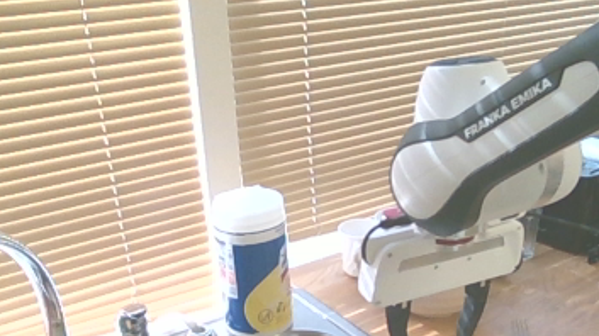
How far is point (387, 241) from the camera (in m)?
0.71
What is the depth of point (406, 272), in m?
0.73
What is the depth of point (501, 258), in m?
0.78
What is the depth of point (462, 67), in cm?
64.0
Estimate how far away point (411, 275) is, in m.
0.73
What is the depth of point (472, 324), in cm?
81.3
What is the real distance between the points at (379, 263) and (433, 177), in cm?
17.6
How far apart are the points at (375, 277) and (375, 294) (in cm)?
2.1
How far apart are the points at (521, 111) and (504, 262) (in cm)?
33.1
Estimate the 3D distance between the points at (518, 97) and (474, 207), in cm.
10.7
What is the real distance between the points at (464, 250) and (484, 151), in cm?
25.4
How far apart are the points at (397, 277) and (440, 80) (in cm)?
21.1
